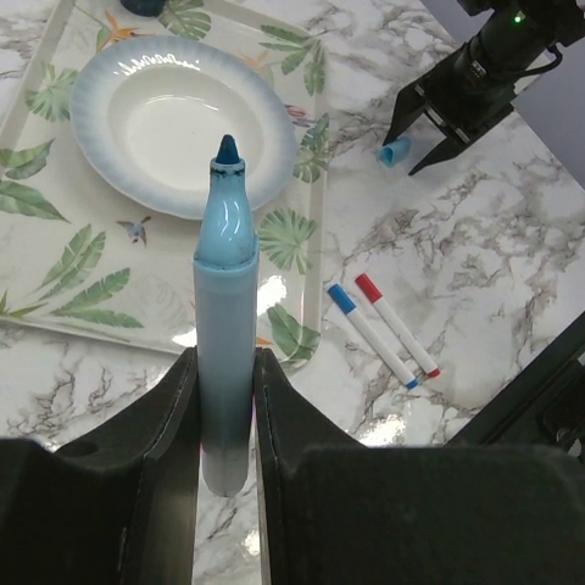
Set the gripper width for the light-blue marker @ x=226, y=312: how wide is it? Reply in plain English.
From the image, the width of the light-blue marker @ x=226, y=312 is estimated at 1.5 cm.

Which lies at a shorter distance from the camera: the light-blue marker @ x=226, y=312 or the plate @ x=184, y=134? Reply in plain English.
Between the light-blue marker @ x=226, y=312 and the plate @ x=184, y=134, the one closer to the camera is the light-blue marker.

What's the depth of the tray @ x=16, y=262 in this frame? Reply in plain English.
The tray @ x=16, y=262 appears at a camera distance of 38.2 cm.

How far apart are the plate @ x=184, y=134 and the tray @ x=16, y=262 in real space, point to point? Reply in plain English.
The real-world distance between the plate @ x=184, y=134 and the tray @ x=16, y=262 is approximately 19.9 cm.

